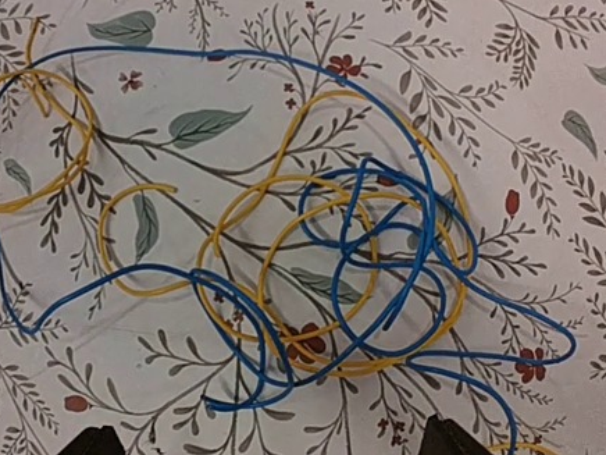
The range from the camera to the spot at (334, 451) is 163 mm.
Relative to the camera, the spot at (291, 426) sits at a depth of 165 mm.
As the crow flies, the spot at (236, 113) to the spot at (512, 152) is 110 mm.
